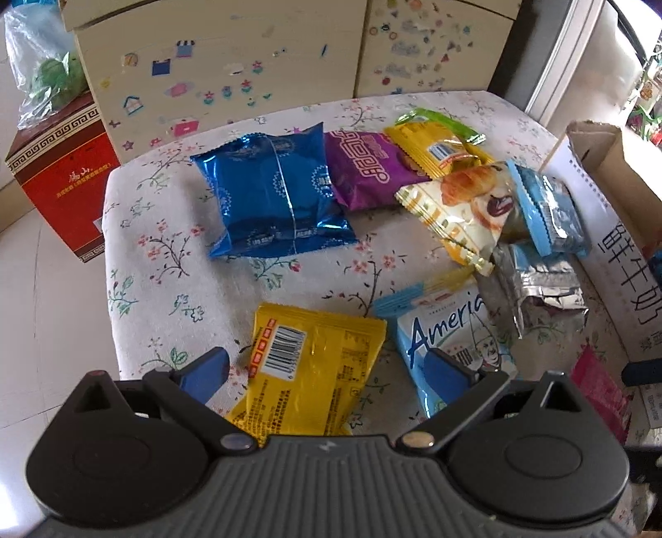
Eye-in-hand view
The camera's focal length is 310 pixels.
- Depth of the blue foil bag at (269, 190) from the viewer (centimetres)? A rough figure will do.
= 16
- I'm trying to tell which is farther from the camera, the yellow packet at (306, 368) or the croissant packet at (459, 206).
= croissant packet
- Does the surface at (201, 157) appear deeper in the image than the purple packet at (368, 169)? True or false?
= false
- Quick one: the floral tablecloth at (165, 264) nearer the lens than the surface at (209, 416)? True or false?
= false
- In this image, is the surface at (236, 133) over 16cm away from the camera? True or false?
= true
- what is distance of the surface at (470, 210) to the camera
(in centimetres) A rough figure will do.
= 18
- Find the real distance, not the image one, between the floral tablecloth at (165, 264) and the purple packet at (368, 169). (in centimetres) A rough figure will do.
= 15
